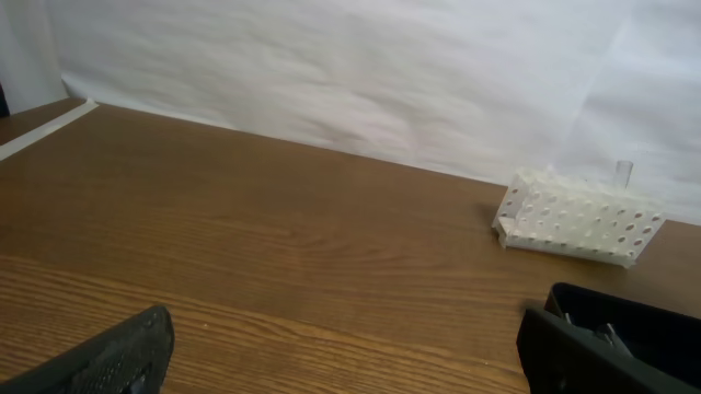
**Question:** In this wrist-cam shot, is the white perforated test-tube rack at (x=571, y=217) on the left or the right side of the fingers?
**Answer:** right

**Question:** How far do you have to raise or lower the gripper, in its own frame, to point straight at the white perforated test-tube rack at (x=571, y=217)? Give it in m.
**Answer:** 0.144 meters down

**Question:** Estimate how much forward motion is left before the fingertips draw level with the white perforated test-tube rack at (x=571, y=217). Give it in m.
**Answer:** 0.330 meters

